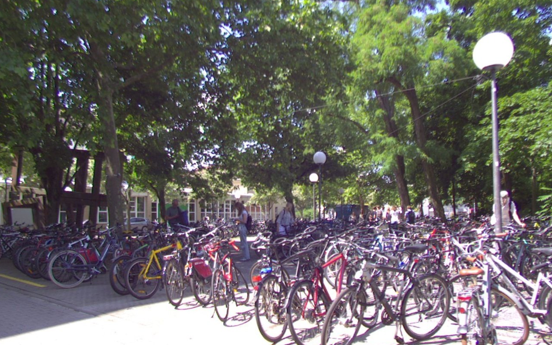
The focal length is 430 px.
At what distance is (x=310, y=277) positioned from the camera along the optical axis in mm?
9288

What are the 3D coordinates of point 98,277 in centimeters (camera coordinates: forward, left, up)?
(850, 358, -207)

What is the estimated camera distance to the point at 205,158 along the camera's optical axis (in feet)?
61.5

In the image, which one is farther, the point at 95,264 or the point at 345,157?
the point at 345,157

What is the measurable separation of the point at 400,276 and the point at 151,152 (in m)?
15.2

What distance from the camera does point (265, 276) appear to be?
9594 millimetres

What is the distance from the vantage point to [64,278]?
955cm

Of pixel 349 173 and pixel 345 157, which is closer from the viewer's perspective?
pixel 349 173

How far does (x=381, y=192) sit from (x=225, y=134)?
1388 inches

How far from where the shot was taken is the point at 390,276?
6.48 meters

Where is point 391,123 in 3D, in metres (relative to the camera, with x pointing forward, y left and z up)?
(30.57, -8.13, 3.32)

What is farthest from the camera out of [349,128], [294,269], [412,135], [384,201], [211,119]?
[384,201]

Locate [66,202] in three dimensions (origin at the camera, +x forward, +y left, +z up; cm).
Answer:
(1962, 968, -137)

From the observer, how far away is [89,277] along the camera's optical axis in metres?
8.26

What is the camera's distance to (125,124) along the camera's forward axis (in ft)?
69.6

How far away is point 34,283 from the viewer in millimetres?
9034

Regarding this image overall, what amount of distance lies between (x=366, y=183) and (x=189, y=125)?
3127cm

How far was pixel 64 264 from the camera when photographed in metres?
8.81

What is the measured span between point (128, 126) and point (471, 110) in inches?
725

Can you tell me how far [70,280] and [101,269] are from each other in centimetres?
63

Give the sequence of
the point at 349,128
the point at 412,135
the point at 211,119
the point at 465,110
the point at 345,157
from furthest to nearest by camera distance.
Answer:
the point at 345,157
the point at 349,128
the point at 412,135
the point at 465,110
the point at 211,119

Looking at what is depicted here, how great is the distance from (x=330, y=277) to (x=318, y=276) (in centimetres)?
28

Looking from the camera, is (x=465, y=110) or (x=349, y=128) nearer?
(x=465, y=110)
